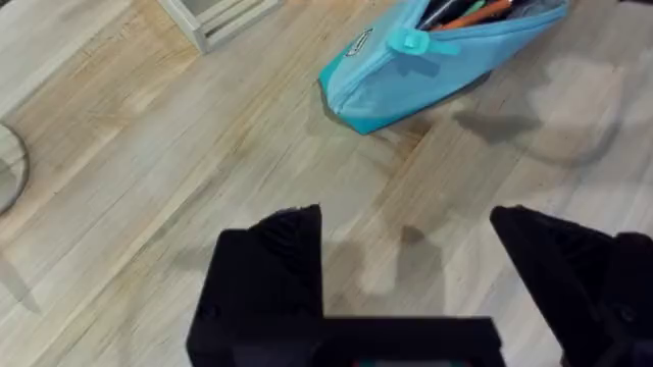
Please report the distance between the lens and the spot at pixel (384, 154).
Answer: 14.5 inches.
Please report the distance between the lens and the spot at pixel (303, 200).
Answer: 13.9 inches.
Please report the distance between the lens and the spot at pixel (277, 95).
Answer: 14.7 inches.
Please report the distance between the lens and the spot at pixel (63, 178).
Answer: 13.3 inches.
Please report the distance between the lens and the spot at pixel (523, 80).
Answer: 15.8 inches.
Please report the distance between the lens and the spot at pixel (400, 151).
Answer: 14.6 inches.
